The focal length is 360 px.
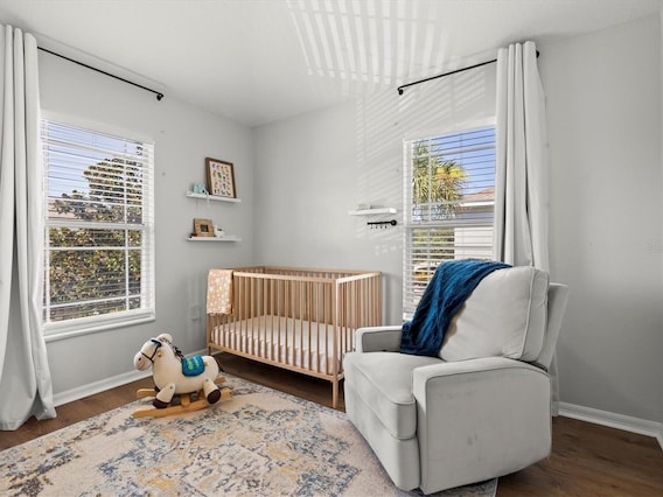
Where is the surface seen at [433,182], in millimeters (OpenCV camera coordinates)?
(799, -520, 2897)

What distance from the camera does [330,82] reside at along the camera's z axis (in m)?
2.86

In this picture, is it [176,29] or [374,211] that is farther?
[374,211]

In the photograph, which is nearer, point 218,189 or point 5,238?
point 5,238

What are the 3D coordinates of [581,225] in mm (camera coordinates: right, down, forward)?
(1540, -141, 2309)

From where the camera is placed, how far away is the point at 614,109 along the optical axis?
2.22 m

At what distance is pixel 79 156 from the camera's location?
8.35 ft

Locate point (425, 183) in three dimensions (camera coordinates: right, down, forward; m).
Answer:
(0.74, -0.52, 2.93)

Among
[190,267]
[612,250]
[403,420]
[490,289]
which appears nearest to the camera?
[403,420]

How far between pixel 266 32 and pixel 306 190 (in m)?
1.53

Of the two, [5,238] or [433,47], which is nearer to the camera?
[5,238]

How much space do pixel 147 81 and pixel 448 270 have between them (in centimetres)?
266

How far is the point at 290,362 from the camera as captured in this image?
8.70ft

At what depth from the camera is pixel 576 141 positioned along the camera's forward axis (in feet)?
7.62

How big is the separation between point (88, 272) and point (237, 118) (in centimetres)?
200

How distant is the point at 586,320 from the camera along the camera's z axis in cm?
231

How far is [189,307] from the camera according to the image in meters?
3.30

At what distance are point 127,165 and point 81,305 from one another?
1.13 metres

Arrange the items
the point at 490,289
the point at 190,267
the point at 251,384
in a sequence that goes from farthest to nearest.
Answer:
the point at 190,267, the point at 251,384, the point at 490,289

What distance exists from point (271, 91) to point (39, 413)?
282 centimetres

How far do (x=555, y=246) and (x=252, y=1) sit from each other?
231cm

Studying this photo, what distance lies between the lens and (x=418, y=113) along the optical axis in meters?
2.89

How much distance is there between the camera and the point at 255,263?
3920 millimetres
